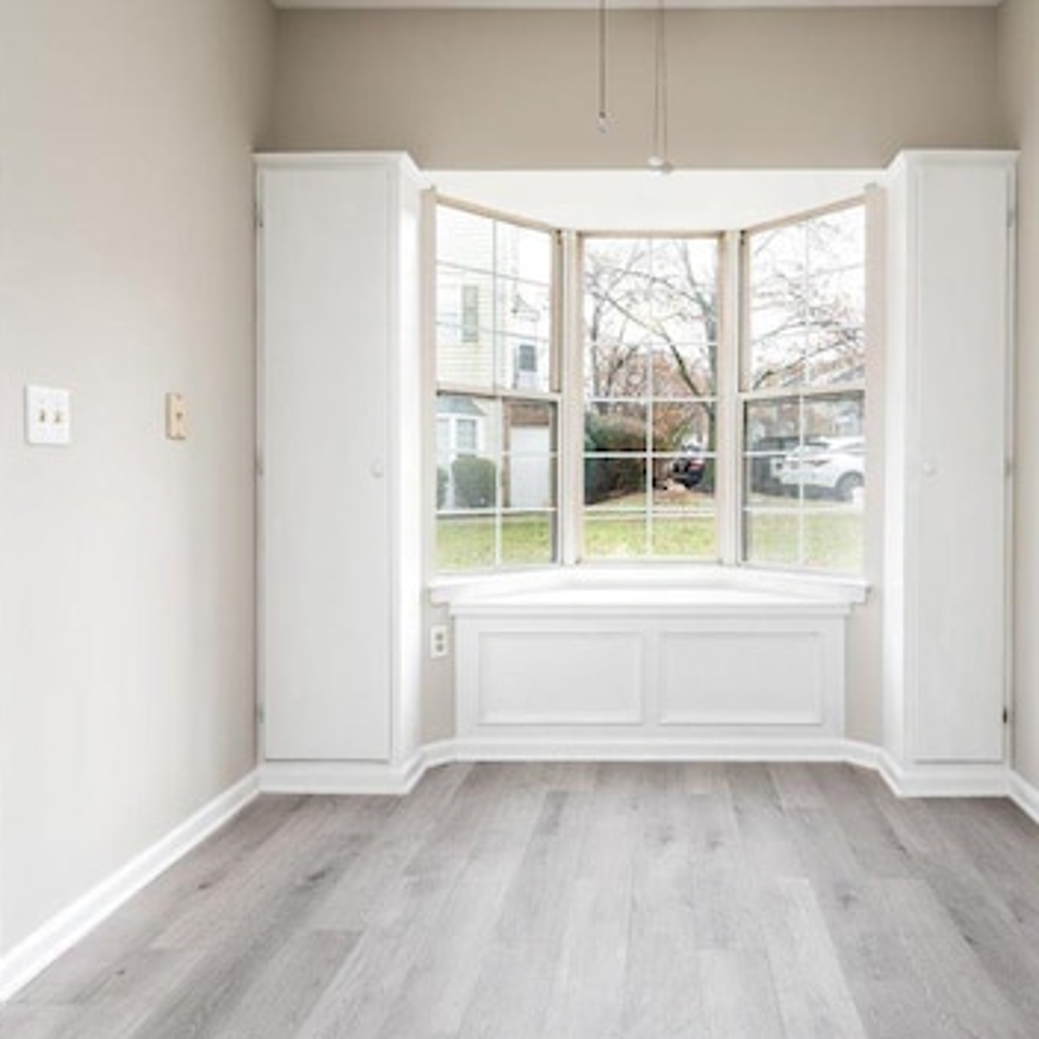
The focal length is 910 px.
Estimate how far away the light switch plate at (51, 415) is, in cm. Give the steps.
Edges: (48, 386), (48, 446)
True size ~ 14.3 cm
Size in pixels = 446 - 386 = 60 px
Depth = focal length * true size / size in pixels = 910 * 14.3 / 60 = 216.9 cm
